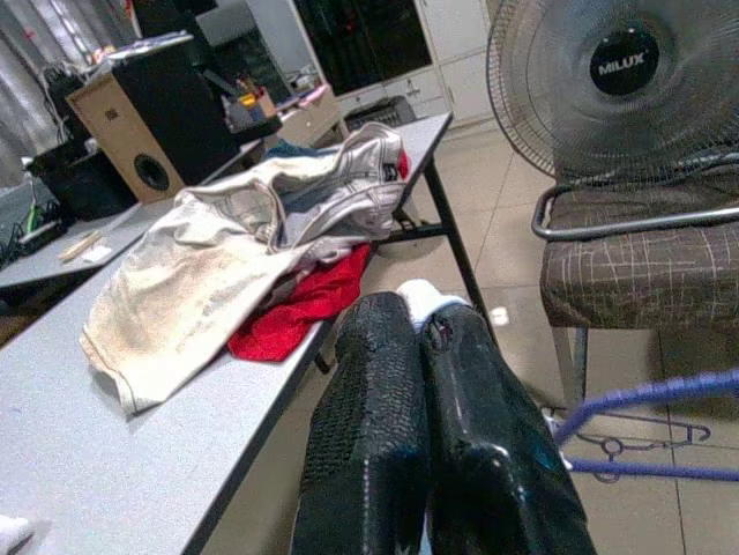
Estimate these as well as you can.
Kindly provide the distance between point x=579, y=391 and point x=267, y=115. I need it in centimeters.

127.9

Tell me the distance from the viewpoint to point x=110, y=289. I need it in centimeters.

61.0

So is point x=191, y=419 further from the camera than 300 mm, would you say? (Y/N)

Y

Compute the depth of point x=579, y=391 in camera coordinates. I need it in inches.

43.9

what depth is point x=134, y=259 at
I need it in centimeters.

61.7

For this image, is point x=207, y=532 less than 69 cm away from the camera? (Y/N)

Y

